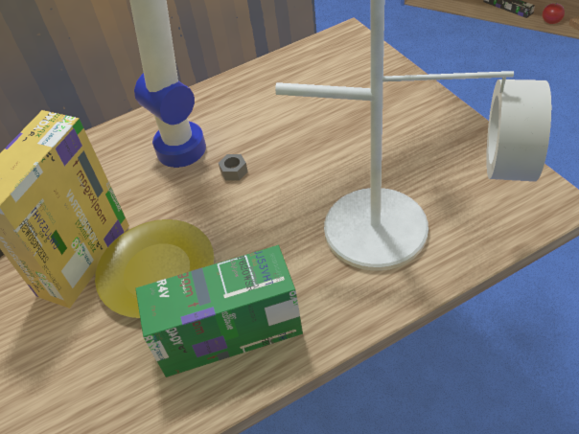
Depth estimate for the plate near x=149, y=261, please. I need it in meters. Tell me briefly. Answer: 0.851 m, roughly.
Depth estimate for the nut near x=234, y=171, please. I need it in meters. Tell me briefly. Answer: 0.927 m, roughly.
Depth estimate for pixel x=198, y=155, please. I need it in meters. Tell me briefly. Answer: 0.972 m, roughly.
Depth estimate for pixel x=14, y=245, please. I need it in meters. Tell me briefly. Answer: 0.725 m, roughly.
